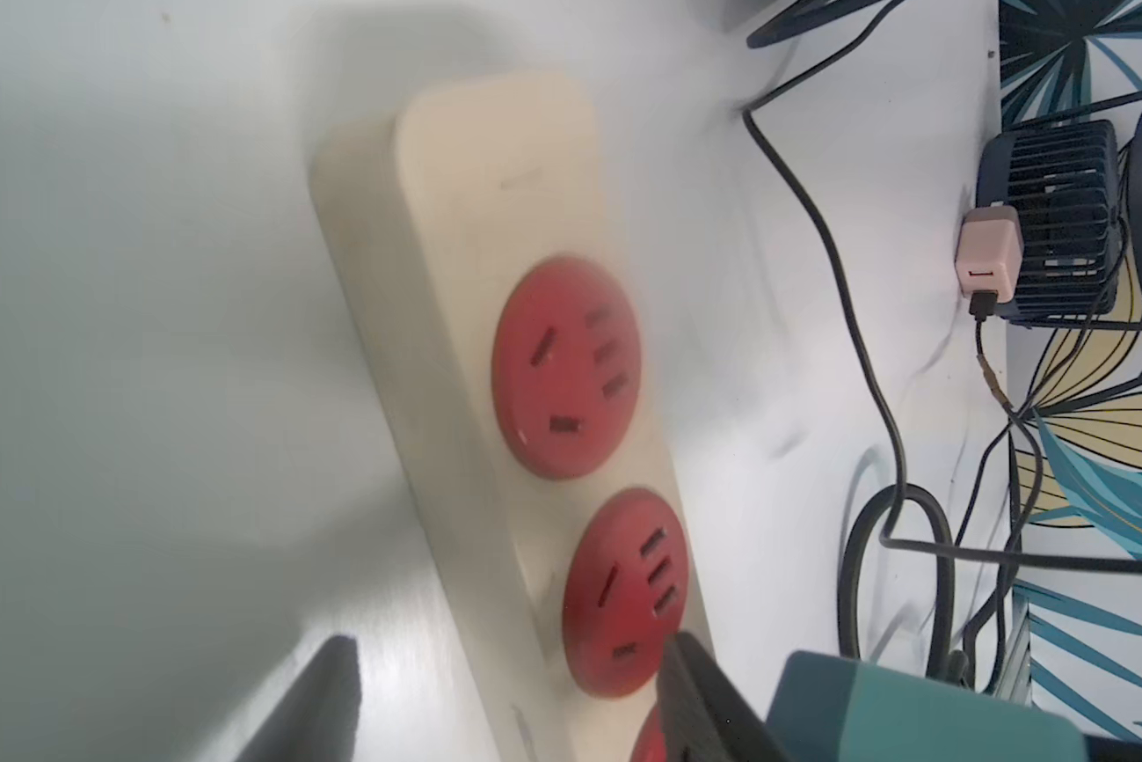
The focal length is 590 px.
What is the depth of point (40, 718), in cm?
7.8
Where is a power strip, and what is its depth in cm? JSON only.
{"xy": [458, 194], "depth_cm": 8.8}
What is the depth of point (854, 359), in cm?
26.7
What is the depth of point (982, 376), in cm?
43.1
